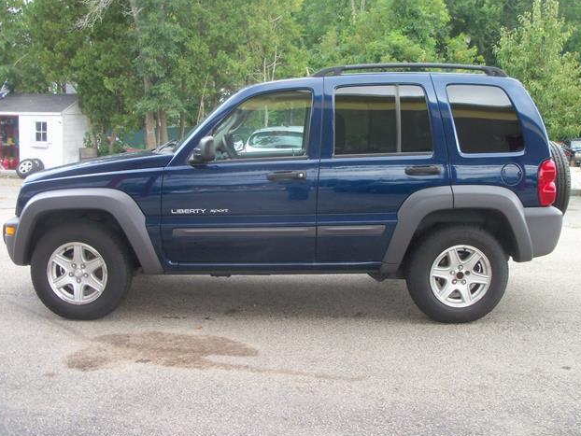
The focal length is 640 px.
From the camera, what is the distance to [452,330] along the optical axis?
5.12m

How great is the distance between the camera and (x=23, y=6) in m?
24.8

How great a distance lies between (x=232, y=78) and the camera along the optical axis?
75.5 ft

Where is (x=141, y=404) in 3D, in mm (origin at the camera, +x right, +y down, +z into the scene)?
(-902, 1130, 3851)

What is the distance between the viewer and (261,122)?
17.3ft

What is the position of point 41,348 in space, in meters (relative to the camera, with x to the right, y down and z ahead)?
(-1.87, 0.98, 4.78)

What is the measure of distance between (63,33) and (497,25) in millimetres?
15713

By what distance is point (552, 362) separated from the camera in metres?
4.42

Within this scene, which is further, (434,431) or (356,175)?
(356,175)

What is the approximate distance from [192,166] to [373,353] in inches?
78.9

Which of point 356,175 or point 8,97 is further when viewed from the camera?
point 8,97

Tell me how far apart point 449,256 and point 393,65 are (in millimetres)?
1649

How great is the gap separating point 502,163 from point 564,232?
5.41 m

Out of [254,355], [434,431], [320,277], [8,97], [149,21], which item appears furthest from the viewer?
[8,97]

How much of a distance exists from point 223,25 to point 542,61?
1192 cm

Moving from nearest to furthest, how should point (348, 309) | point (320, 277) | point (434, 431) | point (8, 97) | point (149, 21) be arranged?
point (434, 431) < point (348, 309) < point (320, 277) < point (149, 21) < point (8, 97)

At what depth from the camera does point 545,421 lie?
3584mm

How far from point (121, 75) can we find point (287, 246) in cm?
1945

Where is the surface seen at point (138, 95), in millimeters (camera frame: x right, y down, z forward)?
(-5471, -4411, 22898)

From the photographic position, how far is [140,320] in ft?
17.9

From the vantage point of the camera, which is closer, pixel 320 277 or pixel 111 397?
pixel 111 397

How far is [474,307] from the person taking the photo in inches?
203

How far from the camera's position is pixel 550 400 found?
384cm
